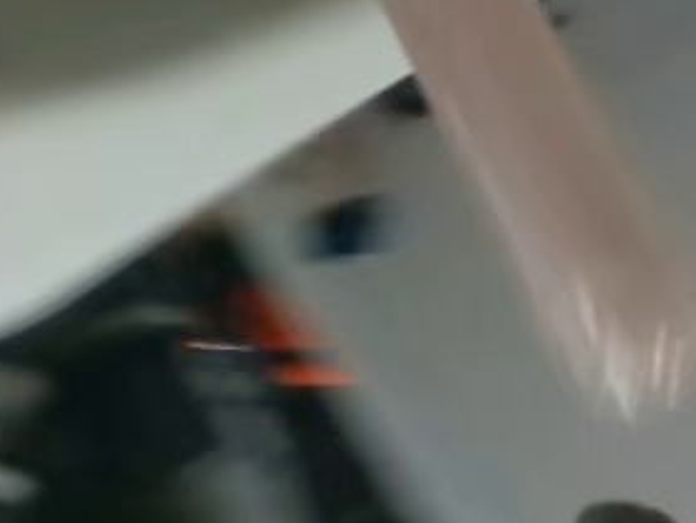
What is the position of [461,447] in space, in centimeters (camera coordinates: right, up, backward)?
(11.4, -18.6, -151.5)

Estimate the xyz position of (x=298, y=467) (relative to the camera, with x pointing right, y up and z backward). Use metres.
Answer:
(-0.085, -0.353, -2.596)

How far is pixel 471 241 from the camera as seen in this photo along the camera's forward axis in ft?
4.982

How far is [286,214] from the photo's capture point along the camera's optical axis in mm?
1588

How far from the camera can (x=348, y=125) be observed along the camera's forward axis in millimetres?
1570

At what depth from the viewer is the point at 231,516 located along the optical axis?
2.644m

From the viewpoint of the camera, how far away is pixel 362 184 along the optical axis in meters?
1.560

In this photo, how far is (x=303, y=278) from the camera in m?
1.579

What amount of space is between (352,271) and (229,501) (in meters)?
1.180

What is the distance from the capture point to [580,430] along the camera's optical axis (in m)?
1.473

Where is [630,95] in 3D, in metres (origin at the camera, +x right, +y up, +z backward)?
(0.274, 0.162, -1.475)

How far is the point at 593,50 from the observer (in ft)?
4.884

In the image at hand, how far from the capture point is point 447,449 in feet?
4.989

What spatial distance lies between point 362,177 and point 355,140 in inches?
1.56
